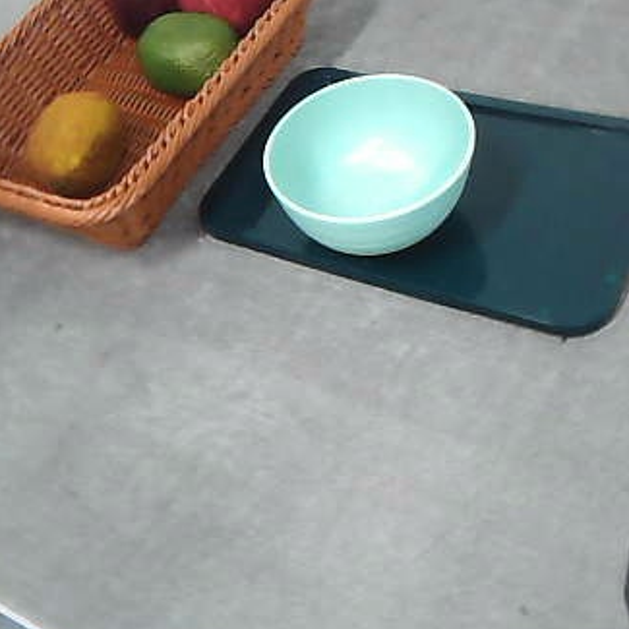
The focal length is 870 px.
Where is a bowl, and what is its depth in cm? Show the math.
Pixel: (372, 163)
Opposite edges: (267, 136), (464, 186)
Size in the image = √((464 - 267)² + (186 - 136)²) = 203 px
Actual size ≈ 12.2 cm
Distance = focal length × actual size / size in the image = 870 × 12.2 / 203 = 52.3 cm
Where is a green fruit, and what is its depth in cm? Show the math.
Pixel: (184, 53)
Opposite edges: (152, 82), (212, 16)
Size in the image = √((212 - 152)² + (82 - 16)²) = 89 px
Actual size ≈ 6.0 cm
Distance = focal length × actual size / size in the image = 870 × 6.0 / 89 = 58.7 cm
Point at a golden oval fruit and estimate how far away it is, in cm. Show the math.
Pixel: (78, 138)
Opposite edges: (26, 144), (124, 144)
Size in the image = 124 - 26 = 98 px
Actual size ≈ 6.3 cm
Distance = focal length × actual size / size in the image = 870 × 6.3 / 98 = 55.9 cm
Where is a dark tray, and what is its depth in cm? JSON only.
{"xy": [579, 196], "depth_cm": 50.9}
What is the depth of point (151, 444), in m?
0.475
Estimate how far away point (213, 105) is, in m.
0.538
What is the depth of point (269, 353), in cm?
49.5
